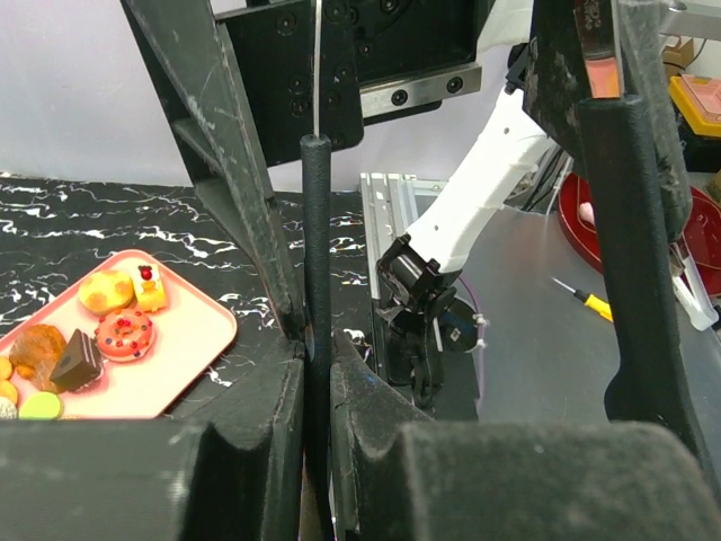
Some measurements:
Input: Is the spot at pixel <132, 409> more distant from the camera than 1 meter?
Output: No
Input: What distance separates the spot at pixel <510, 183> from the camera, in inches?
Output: 20.0 inches
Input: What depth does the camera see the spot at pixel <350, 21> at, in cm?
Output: 14.3 centimeters
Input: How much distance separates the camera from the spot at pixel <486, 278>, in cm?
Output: 74.4 centimeters
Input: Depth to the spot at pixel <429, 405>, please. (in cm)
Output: 60.3 centimeters
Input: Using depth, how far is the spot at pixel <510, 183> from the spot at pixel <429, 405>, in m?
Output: 0.279 meters
